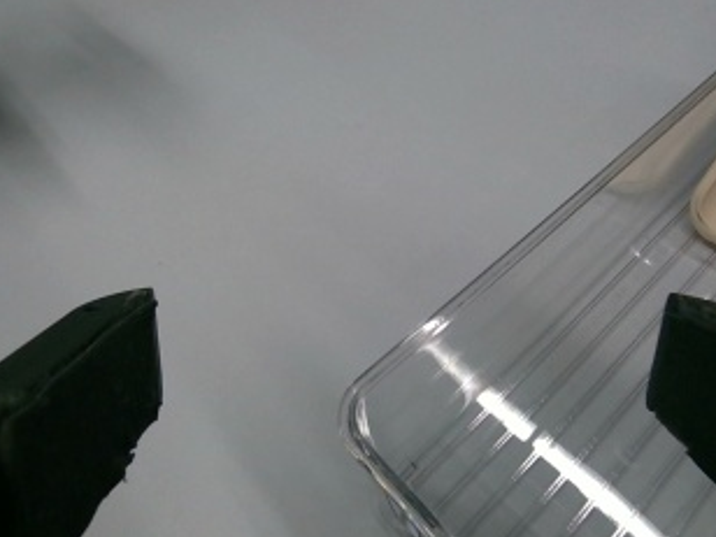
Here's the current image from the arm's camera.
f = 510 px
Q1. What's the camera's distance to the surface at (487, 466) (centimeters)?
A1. Around 16.2 cm.

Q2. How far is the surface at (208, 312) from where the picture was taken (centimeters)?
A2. The depth is 21.1 cm.

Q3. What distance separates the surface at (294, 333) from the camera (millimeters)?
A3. 200 mm or so.

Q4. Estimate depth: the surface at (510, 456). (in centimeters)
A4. 16.3 cm or so.

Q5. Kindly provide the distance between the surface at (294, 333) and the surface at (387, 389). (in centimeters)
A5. I'd say 4.4 cm.

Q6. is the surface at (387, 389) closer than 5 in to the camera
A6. No.

